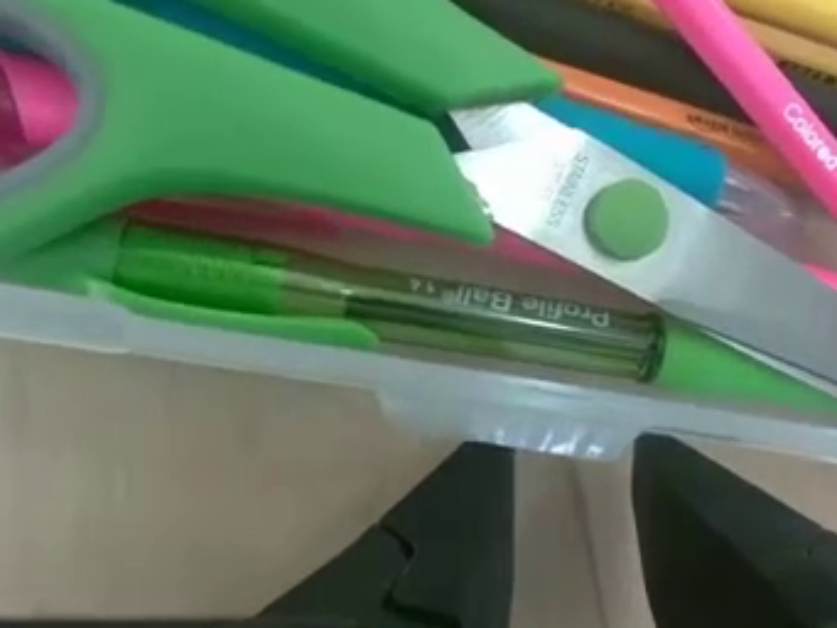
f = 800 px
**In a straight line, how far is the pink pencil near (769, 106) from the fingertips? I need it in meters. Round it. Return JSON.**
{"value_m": 0.05}

